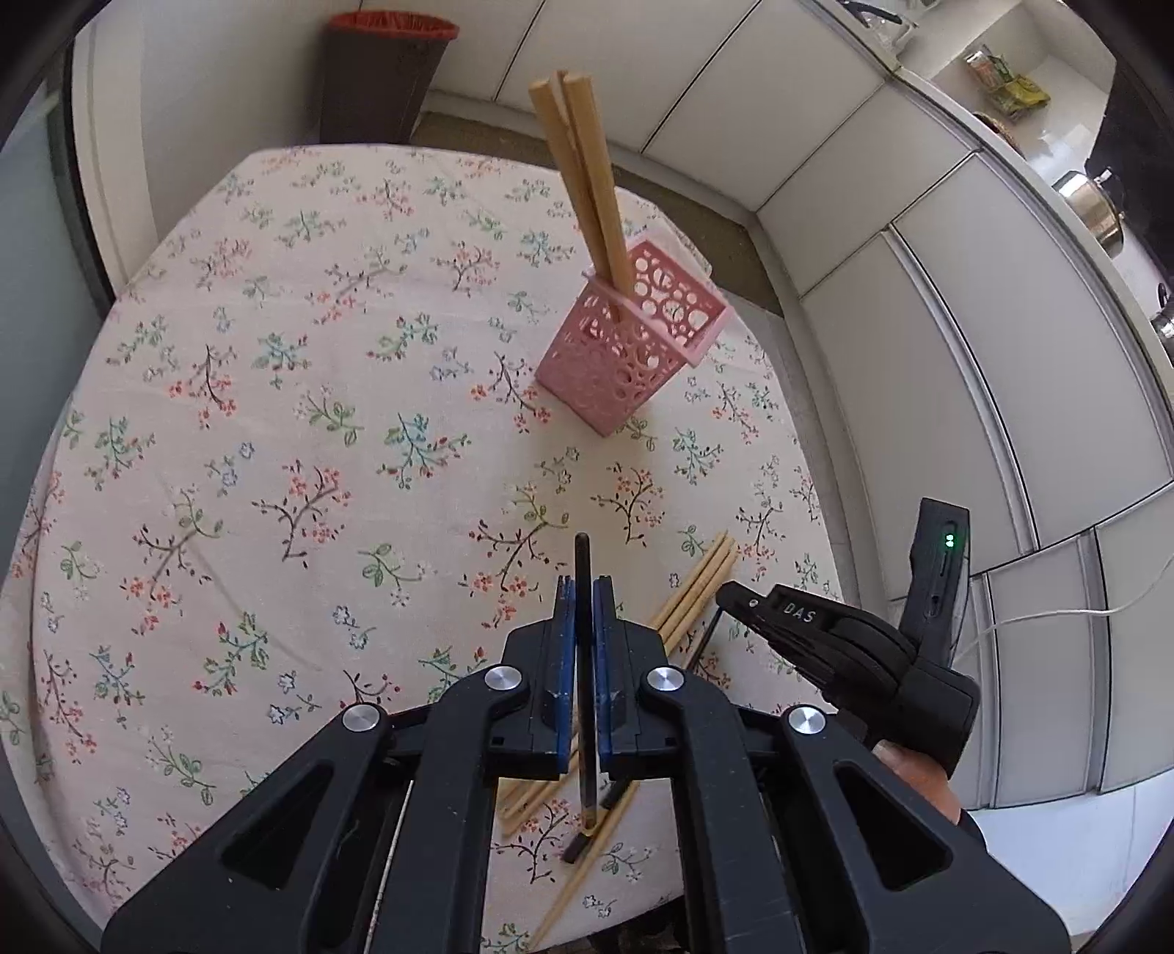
Do you know how wide the pink perforated holder is in meters?
0.067 m
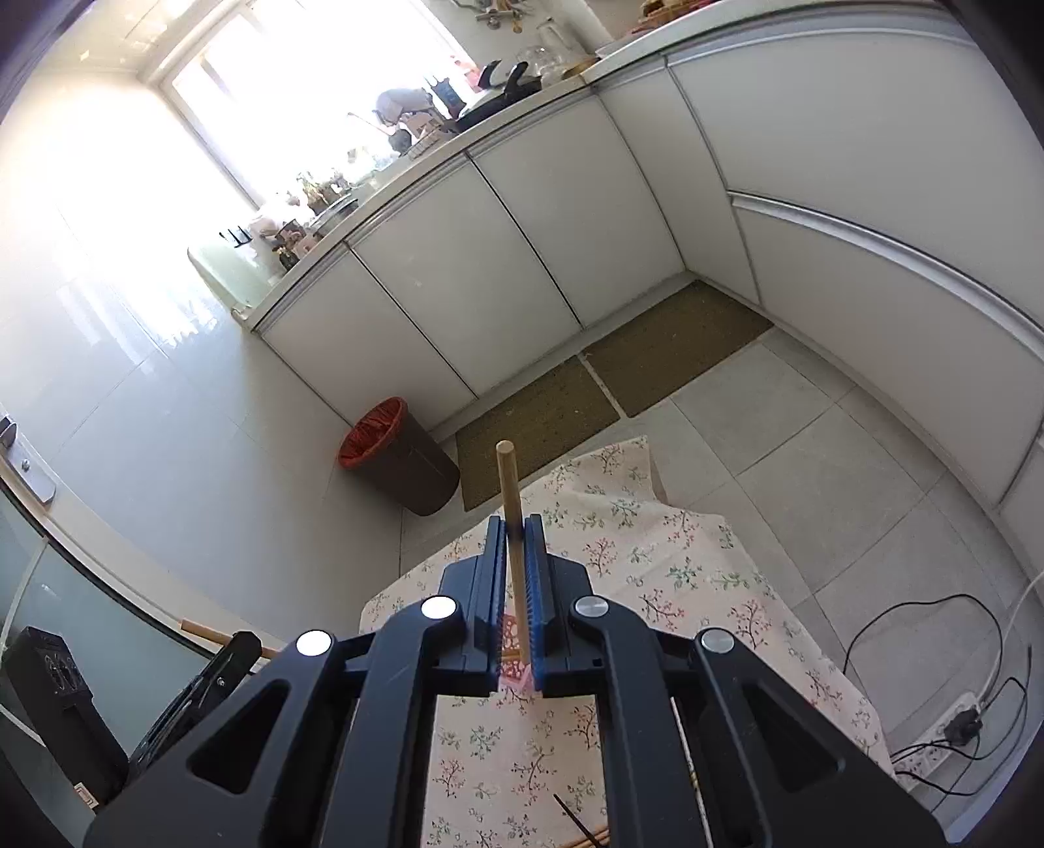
Do you know how wide the brown bin is in meters?
0.212 m
